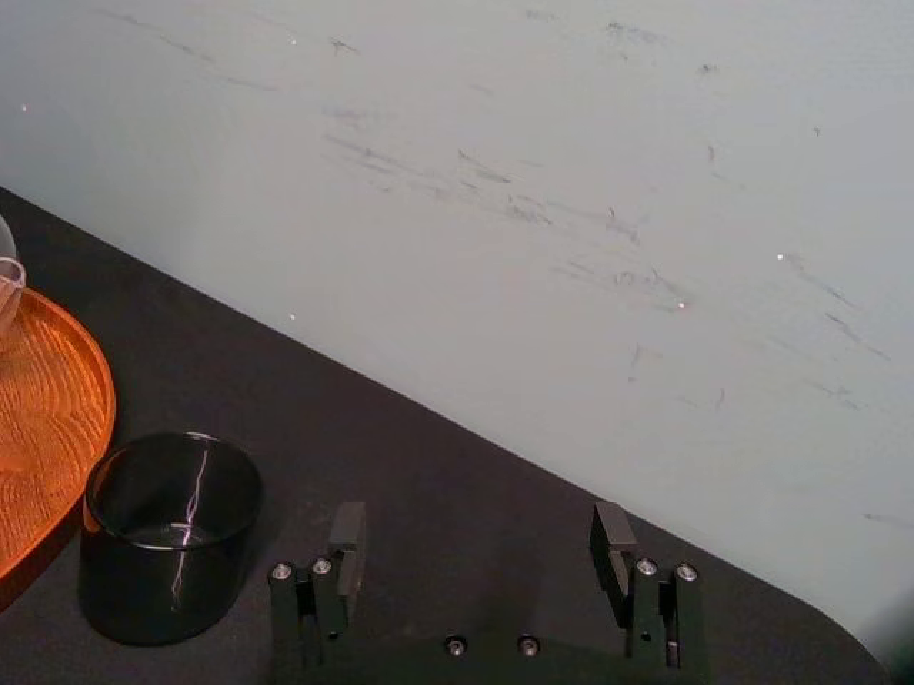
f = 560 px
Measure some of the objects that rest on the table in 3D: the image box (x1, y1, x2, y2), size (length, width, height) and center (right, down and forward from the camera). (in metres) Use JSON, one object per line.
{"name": "black glass cup", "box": [79, 434, 263, 645], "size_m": [0.068, 0.064, 0.055], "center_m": [-0.121, 0.082, 0.236]}

